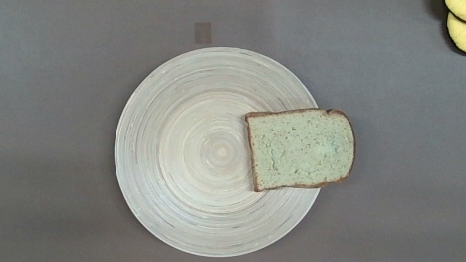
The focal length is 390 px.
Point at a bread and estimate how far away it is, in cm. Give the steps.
Location: (302, 148)
Edges: (251, 152), (355, 145)
Span in the image = sqrt((355 - 251)^2 + (152 - 145)^2) = 104 px
Real span ≈ 13.9 cm
Depth = focal length * real span / span in the image = 390 * 13.9 / 104 = 52.1 cm
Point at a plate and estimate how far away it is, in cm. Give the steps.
Location: (182, 151)
Edges: (212, 48), (219, 256)
Span in the image = sqrt((219 - 212)^2 + (256 - 48)^2) = 208 px
Real span ≈ 29.8 cm
Depth = focal length * real span / span in the image = 390 * 29.8 / 208 = 55.9 cm
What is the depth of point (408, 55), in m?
0.561
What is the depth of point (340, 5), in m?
0.553
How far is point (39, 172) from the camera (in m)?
0.590
